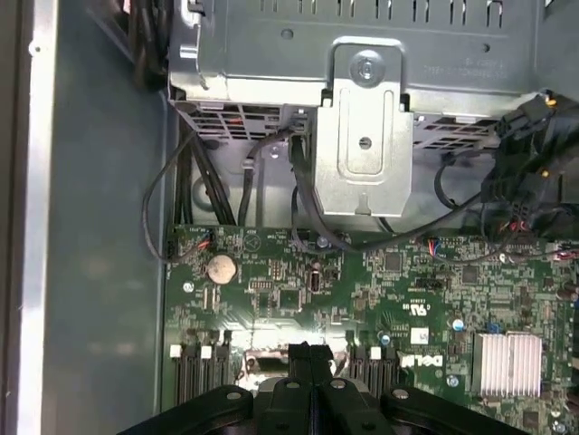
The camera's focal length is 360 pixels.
Query: Let me know the depth of the spot at (189, 391). [centimetres] A rough figure will do. Return JSON.
Result: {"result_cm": 25}
Query: Please report the distance between the lens and the spot at (87, 247). [centimetres] A rough figure will do. Return JSON.
Result: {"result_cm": 15}
Query: Which is nearer to us in this shot, the spot at (363, 278) or the spot at (377, 408)? Return JSON.
Result: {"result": "spot at (377, 408)"}
Query: How far does the spot at (562, 35) lie from the point of view of this shot (centimetres)? A rough figure will do. Return JSON.
Result: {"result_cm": 17}
Query: Estimate the distance from the camera to the spot at (488, 249). [centimetres] A rough figure will do. Return JSON.
Result: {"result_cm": 27}
Query: Estimate how far from the lens the spot at (284, 304) is. [centimetres] A rough figure will do. Return JSON.
Result: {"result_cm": 26}
